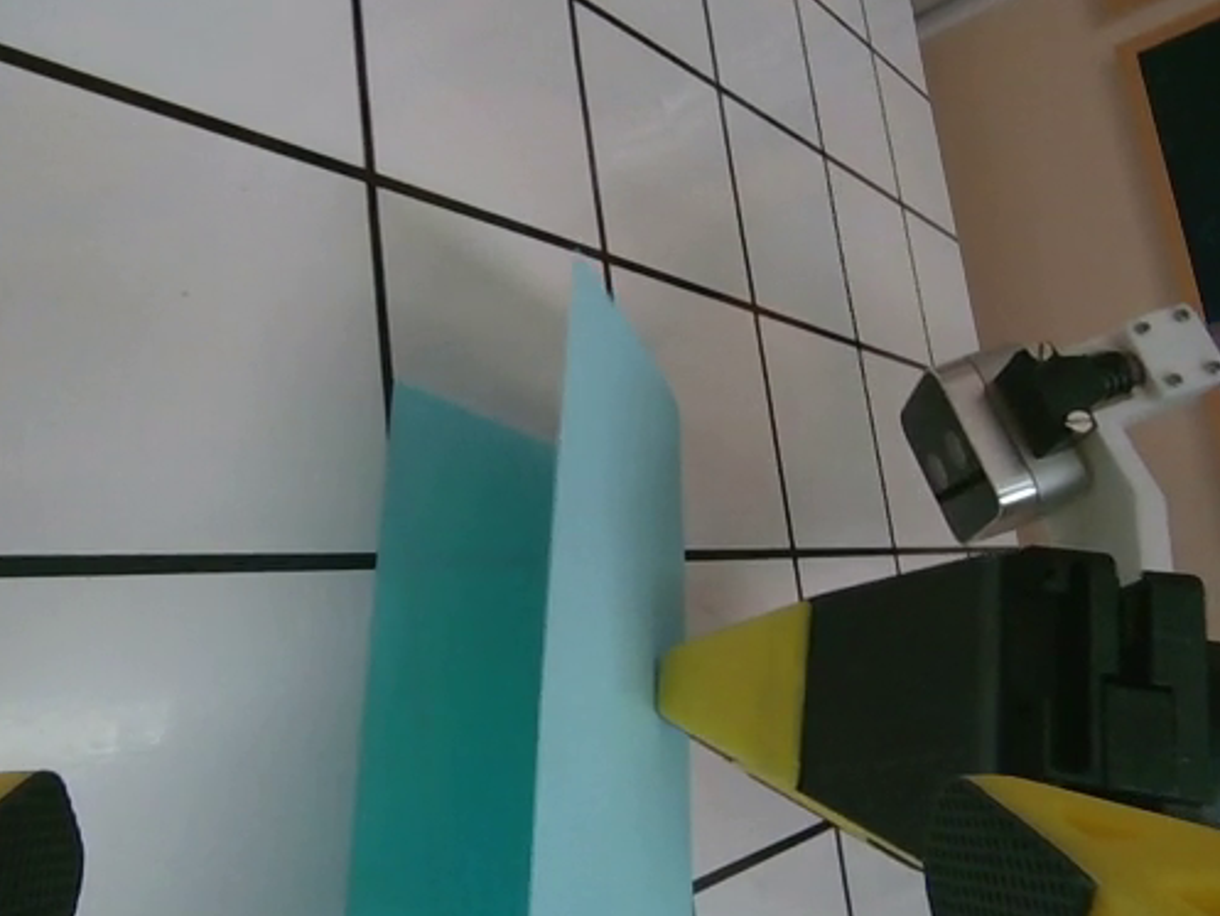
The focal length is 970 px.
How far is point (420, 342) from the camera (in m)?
0.254
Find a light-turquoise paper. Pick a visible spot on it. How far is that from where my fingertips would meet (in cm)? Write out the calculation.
Where the fingertips would meet: pixel (503, 818), depth ≈ 9.4 cm
Light-turquoise paper: pixel (452, 902), depth ≈ 22.5 cm
Ahead = object depth - fingertip depth = 22.5 - 9.4 = 13.1 cm
Right of the fingertips ≈ -1.0 cm
Down from the fingertips ≈ 6.7 cm
Total distance = sqrt(ahead^2 + right^2 + down^2) = sqrt(13.1^2 + (-1.0)^2 + 6.7^2) = 14.7 cm
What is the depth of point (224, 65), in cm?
22.6
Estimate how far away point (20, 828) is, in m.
0.085
